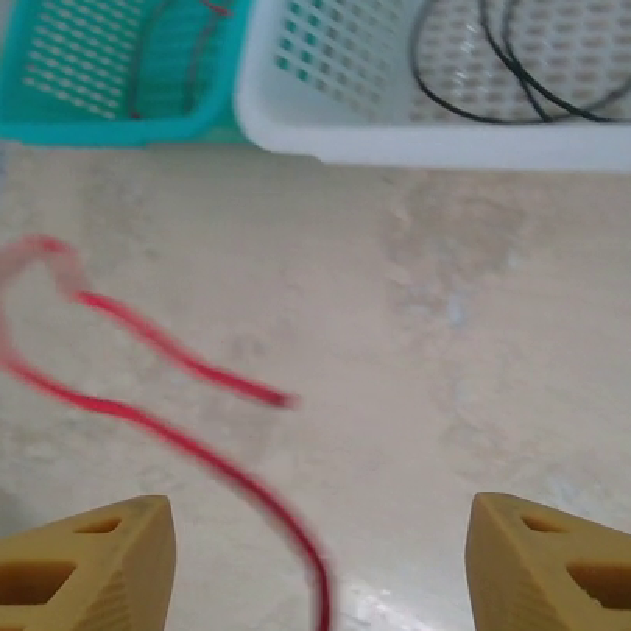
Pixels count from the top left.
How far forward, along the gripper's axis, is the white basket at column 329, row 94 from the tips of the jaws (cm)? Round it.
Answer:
30 cm
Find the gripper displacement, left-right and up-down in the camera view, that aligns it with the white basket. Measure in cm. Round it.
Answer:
0 cm right, then 2 cm up
